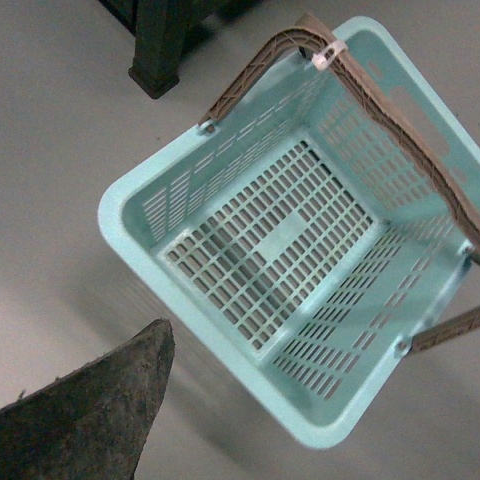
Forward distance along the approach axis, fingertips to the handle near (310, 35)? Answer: Looking down the gripper's axis, the fingertips are behind the handle near (310, 35) by 0.225 m.
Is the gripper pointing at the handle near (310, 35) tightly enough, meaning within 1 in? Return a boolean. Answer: False
